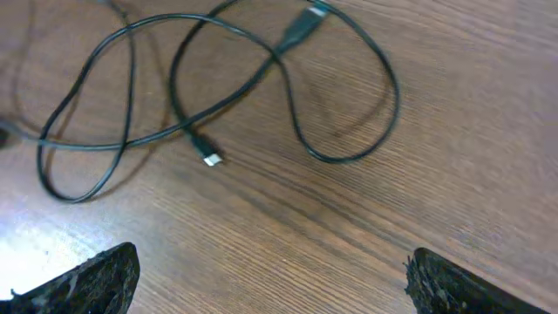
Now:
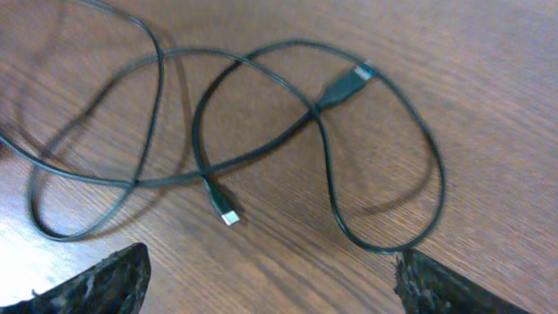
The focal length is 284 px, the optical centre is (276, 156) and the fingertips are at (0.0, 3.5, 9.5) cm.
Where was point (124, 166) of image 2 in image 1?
[114, 132]
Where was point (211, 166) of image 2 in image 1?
[188, 118]
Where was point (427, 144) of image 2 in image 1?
[384, 66]
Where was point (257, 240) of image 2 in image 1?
[238, 175]
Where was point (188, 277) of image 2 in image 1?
[185, 215]
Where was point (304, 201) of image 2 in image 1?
[276, 135]
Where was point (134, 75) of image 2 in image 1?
[110, 51]
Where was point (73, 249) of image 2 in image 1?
[87, 208]
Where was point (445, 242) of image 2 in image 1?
[405, 151]
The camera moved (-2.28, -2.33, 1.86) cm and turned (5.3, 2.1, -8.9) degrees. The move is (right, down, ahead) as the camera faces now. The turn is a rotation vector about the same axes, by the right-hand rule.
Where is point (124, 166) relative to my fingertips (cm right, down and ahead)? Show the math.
In image 1: (114, 132)
Lens distortion: small
Corrected for the turn = (114, 132) rotated by (-5.3, -2.1, 8.9) degrees = (105, 132)
Shift in y = 132 - 166 = -34 px
Pixels from centre = 132 - 156 = -24 px
Depth = (focal length * move down - pixels from centre * move ahead) / shift = (284 * (-2.33) - (-24) * 1.86) / (-34) = (-661.72 - (-44.64)) / (-34) = -617.08 / (-34) = 18.1 cm
Right of the camera = (x - centre x) * depth / focal length = (124 - 276) * 18.1 / 284 = -9.7 cm
Down from the camera = (y - centre y) * depth / focal length = (166 - 156) * 18.1 / 284 = 0.6 cm
Offset = (right, down, depth) - fingertips = (-9.7, 0.6, 18.1) - (0.0, 3.5, 9.5) = (-9.7, -2.9, 8.6) cm
Between the fingers? no
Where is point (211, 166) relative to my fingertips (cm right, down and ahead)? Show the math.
In image 1: (188, 118)
Lens distortion: small
Corrected for the turn = (188, 118) rotated by (-5.3, -2.1, 8.9) degrees = (182, 130)
Shift in y = 130 - 166 = -36 px
Pixels from centre = 130 - 156 = -26 px
Depth = (focal length * move down - pixels from centre * move ahead) / shift = (284 * (-2.33) - (-26) * 1.86) / (-36) = (-661.72 - (-48.36)) / (-36) = -613.36 / (-36) = 17.0 cm
Right of the camera = (x - centre x) * depth / focal length = (211 - 276) * 17.0 / 284 = -3.9 cm
Down from the camera = (y - centre y) * depth / focal length = (166 - 156) * 17.0 / 284 = 0.6 cm
Offset = (right, down, depth) - fingertips = (-3.9, 0.6, 17.0) - (0.0, 3.5, 9.5) = (-3.9, -2.9, 7.5) cm
Between the fingers? no
